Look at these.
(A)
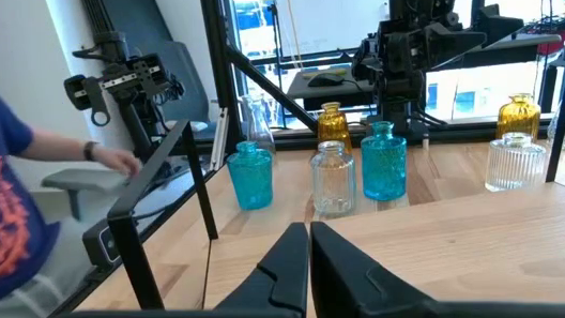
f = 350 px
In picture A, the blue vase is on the right.
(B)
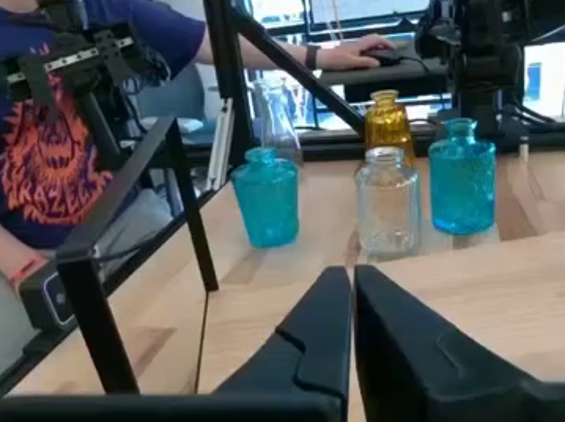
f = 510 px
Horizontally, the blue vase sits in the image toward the right.
